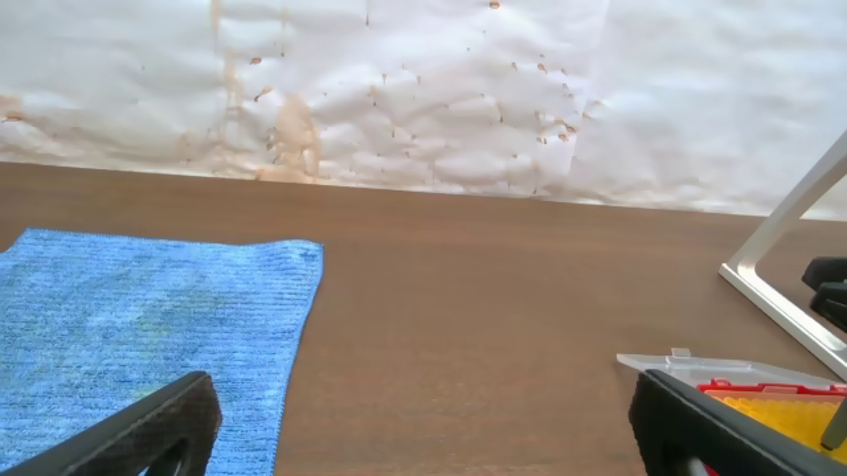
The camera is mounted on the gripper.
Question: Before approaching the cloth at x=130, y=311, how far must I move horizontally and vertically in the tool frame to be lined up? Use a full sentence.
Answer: It's 24.0 cm to the left and 13.0 cm down in the gripper's frame.

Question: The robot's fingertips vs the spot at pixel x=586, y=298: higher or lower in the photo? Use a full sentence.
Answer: The robot's fingertips are lower in the photo.

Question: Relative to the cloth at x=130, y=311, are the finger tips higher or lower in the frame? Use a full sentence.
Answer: In the frame, the finger tips appear lower than the cloth at x=130, y=311.

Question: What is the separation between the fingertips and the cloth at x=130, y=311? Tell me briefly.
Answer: approx 33.5 cm

